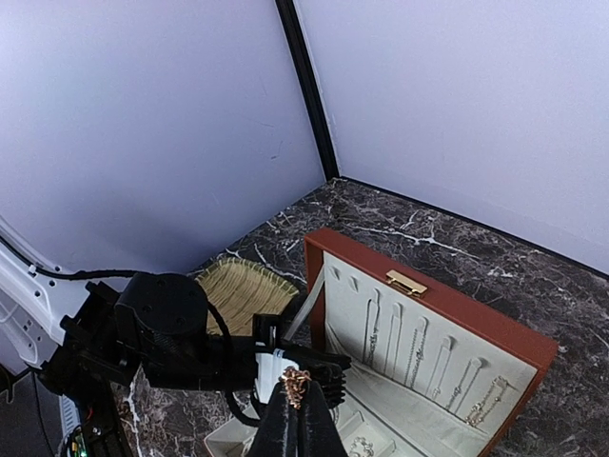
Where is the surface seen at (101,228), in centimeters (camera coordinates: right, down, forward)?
(-40.3, 0.0, 59.5)

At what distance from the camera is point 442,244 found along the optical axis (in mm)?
553

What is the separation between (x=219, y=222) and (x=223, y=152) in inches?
6.51

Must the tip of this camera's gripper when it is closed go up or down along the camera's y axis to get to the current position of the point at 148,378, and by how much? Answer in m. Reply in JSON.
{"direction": "down", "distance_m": 0.083}

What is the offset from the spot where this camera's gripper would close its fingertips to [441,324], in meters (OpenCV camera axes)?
(0.105, 0.017, 0.121)

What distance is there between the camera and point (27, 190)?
0.47 meters

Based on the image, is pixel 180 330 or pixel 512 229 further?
pixel 512 229

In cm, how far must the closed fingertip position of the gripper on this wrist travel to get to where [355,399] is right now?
28.8

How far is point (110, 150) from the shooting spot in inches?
22.10

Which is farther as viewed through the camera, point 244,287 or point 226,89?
point 226,89

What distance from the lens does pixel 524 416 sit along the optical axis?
0.28 m

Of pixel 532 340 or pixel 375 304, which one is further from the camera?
pixel 375 304

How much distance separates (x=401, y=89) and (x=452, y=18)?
7.46 inches

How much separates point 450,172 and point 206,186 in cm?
52.3

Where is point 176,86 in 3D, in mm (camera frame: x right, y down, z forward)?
(-245, -293, 597)

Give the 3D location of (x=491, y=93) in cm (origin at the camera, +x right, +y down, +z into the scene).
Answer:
(31.5, -21.8, 43.0)

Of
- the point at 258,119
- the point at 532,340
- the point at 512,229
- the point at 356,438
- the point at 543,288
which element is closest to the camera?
the point at 532,340

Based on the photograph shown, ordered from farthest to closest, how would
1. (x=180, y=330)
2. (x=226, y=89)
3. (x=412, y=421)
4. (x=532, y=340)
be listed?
(x=226, y=89) → (x=412, y=421) → (x=180, y=330) → (x=532, y=340)

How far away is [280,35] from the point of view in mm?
689

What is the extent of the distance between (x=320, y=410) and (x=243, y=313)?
1.584 ft

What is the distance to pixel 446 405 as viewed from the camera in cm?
23.0

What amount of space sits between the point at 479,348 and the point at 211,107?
660 millimetres

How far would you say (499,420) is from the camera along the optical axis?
0.596 ft

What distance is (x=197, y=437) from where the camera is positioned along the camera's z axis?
374 mm

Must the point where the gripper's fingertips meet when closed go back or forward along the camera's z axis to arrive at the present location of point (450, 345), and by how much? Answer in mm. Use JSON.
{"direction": "forward", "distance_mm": 116}

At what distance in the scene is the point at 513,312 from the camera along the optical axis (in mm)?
394

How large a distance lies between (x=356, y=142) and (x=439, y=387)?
0.64 meters
